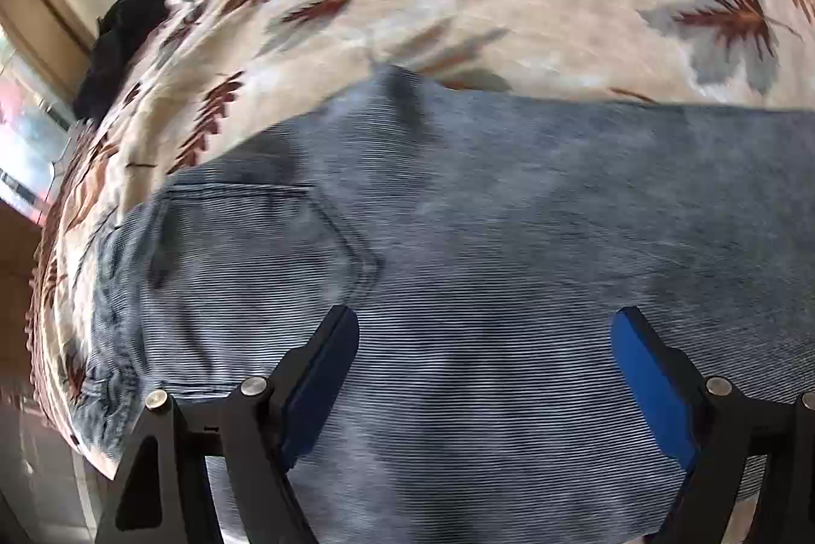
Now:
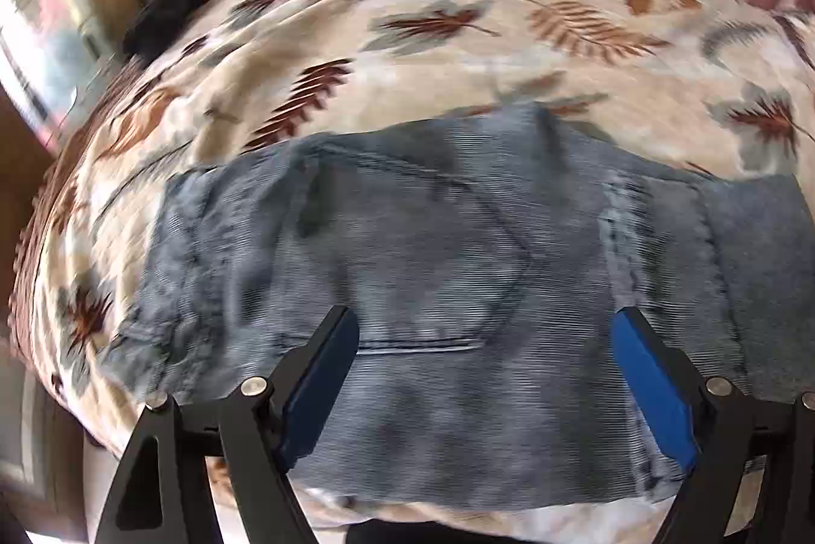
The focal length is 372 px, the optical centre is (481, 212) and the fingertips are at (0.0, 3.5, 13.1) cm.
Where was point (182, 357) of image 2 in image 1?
[116, 408]
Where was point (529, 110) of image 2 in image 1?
[381, 79]
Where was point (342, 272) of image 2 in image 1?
[187, 318]
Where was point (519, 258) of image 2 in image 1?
[350, 274]
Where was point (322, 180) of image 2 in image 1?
[170, 225]
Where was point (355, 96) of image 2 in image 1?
[243, 111]
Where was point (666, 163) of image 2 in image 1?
[577, 98]
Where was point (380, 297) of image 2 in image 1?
[219, 339]
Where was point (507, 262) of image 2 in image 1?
[336, 281]
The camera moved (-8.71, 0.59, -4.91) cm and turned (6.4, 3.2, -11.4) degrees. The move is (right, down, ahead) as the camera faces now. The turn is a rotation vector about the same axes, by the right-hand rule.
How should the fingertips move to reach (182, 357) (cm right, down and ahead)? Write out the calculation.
In image 1: (116, 408)
Lens distortion: too large to triangulate
Estimated depth ≈ 13.6 cm
Right of the camera ≈ -15.8 cm
Down from the camera ≈ 7.6 cm
From the fingertips = (right, down, depth) - fingertips = (-15.8, 7.6, 13.6) - (0.0, 3.5, 13.1) = (-15.8, 4.1, 0.5) cm
Is that point where the fingertips would close? no
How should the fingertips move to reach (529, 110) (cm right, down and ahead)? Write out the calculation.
In image 1: (381, 79)
Lens distortion: small
With the camera's turn undone = (381, 79) rotated by (-6.4, -3.2, 11.4) degrees = (386, 104)
Disparity in x = 386 - 529 = -143 px
Pixels from centre = 386 - 481 = -95 px
Depth = (focal length * move right - pixels from centre * move ahead) / disparity = (372 * (-8.71) - (-95) * (-4.91)) / (-143) = (-3240.12 - 466.45) / (-143) = -3706.57 / (-143) = 25.9 cm
Right of the camera ≈ 3.4 cm
Down from the camera ≈ -7.3 cm
From the fingertips = (right, down, depth) - fingertips = (3.4, -7.3, 25.9) - (0.0, 3.5, 13.1) = (3.4, -10.8, 12.8) cm
Is that point where the fingertips would close? no
